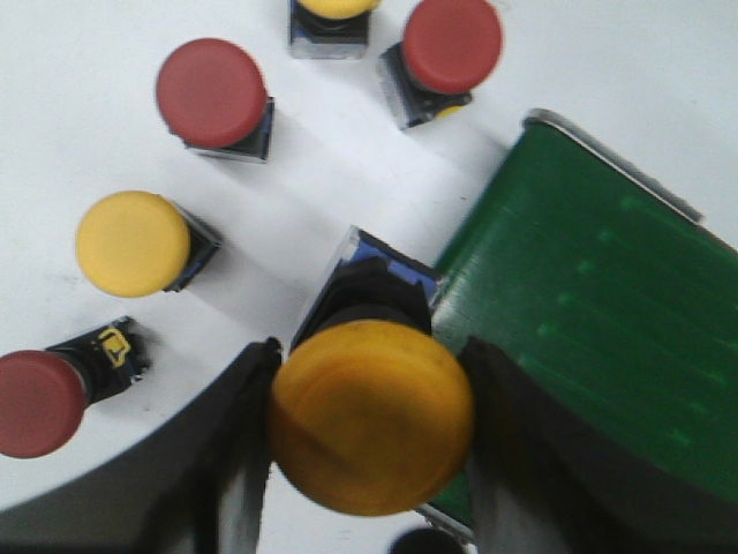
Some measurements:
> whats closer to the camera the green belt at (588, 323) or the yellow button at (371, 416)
yellow button
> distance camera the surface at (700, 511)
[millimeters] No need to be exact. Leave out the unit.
63
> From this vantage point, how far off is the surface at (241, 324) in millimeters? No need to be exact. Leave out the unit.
276
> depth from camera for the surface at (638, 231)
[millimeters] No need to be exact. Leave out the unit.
226
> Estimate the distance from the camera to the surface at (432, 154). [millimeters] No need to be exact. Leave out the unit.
286
